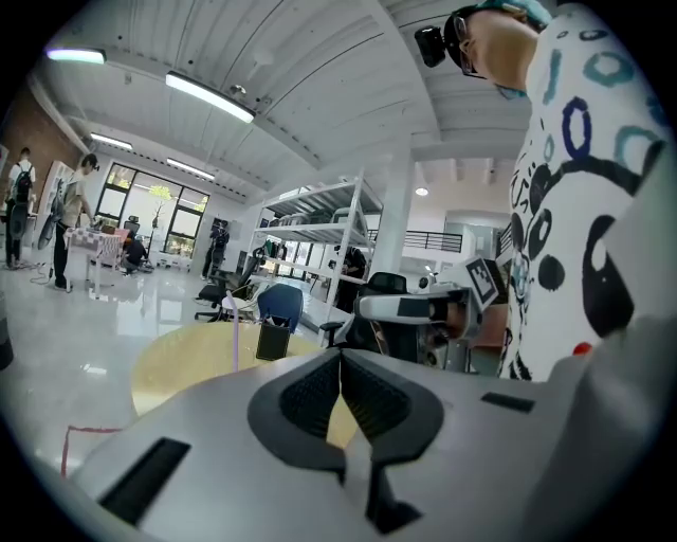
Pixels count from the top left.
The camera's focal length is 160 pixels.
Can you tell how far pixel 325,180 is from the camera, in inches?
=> roughly 109.6 in
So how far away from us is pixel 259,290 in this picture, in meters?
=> roughly 1.725 m
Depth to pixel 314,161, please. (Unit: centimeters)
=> roughly 248.7 cm
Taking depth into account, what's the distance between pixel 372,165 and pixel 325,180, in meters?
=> roughly 1.032 m
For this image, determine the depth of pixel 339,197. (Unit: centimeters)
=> roughly 174.1 cm
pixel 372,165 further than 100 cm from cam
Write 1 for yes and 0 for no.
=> 1
